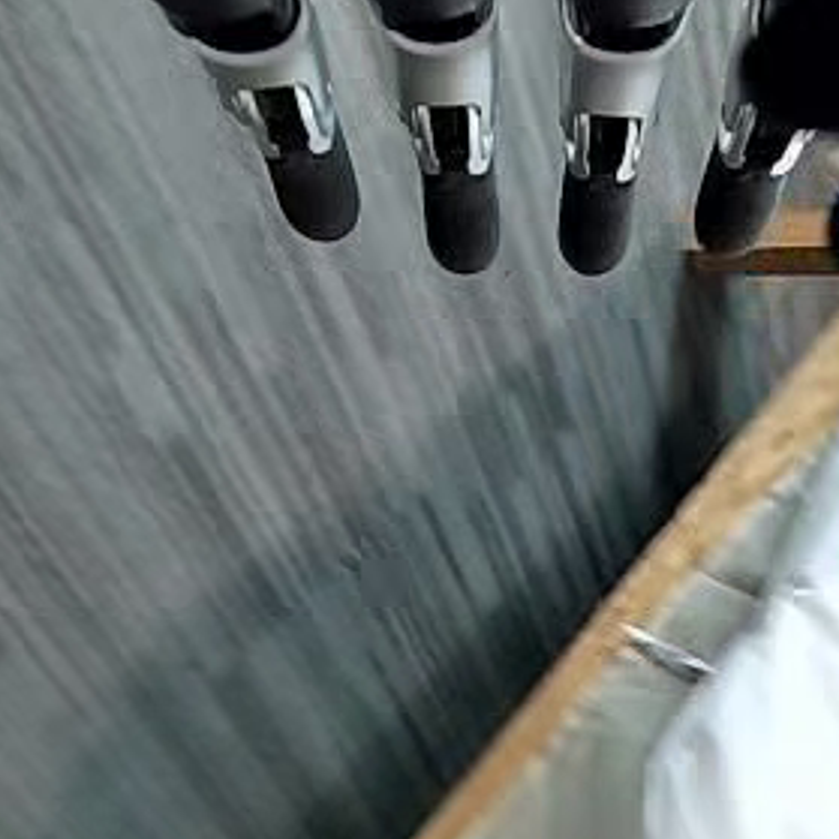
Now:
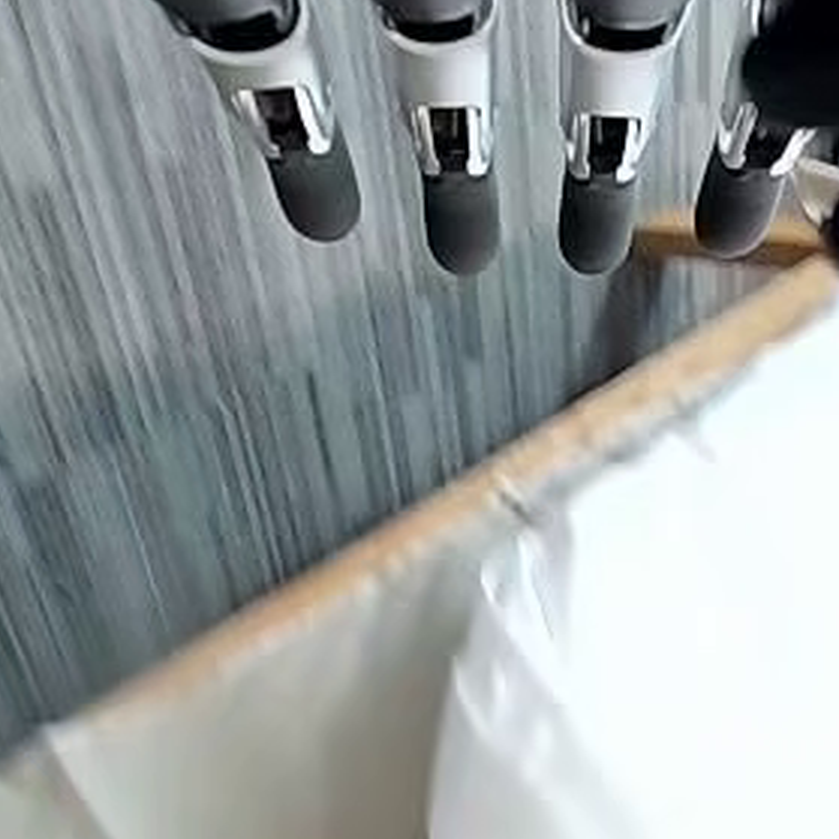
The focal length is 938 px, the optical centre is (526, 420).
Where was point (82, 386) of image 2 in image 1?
[244, 583]
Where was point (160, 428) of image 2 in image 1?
[313, 592]
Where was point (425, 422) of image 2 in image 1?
[533, 502]
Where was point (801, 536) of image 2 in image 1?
out of view
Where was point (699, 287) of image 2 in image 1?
[763, 287]
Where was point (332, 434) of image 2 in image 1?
[457, 544]
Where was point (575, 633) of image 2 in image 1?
[735, 788]
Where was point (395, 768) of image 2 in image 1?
out of view
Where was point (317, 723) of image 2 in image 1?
out of view
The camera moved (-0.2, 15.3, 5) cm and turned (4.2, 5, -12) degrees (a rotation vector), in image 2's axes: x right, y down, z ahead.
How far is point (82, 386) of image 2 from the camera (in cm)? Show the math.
In image 1: (244, 583)
Lens distortion: small
Without the rotation = (244, 583) rotated by (-4.2, -5, 12) degrees = (111, 587)
Parallax in y = 587 - 386 = 201 px
Pixels from centre = 587 - 420 = 167 px
Depth = (focal length * move down - pixels from centre * move ahead) / parallax = (938 * 15.3 - 167 * 5) / 201 = (14351.4 - 835) / 201 = 13516.4 / 201 = 67.2 cm
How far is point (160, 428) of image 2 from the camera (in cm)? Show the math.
In image 1: (313, 592)
Lens distortion: small
Without the rotation = (313, 592) rotated by (-4.2, -5, 12) degrees = (182, 610)
Parallax in y = 610 - 428 = 182 px
Pixels from centre = 610 - 420 = 190 px
Depth = (focal length * move down - pixels from centre * move ahead) / parallax = (938 * 15.3 - 190 * 5) / 182 = (14351.4 - 950) / 182 = 13401.4 / 182 = 73.6 cm
